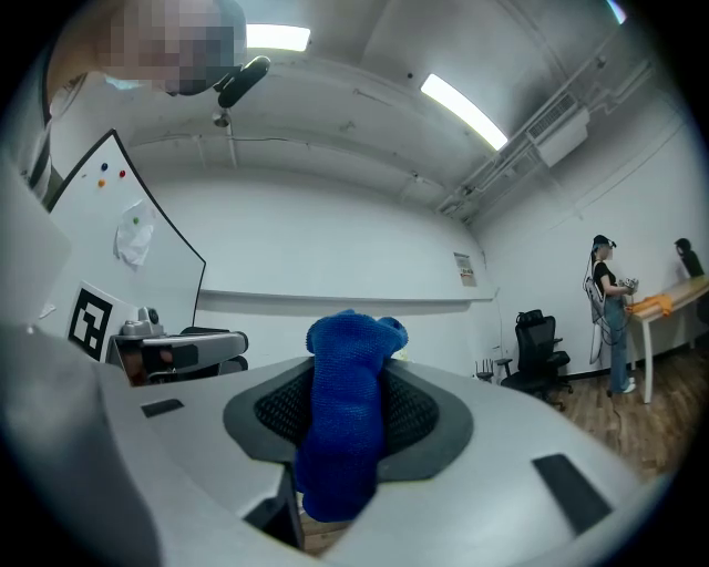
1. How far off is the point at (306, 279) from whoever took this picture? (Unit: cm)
146.2 centimeters
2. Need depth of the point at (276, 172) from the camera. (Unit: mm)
1834 millimeters
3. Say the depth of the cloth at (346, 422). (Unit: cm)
6.8 centimeters
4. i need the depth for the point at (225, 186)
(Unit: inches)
58.9 inches
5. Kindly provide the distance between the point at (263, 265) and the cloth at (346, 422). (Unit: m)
1.527 meters
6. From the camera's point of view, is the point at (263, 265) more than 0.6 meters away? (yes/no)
yes
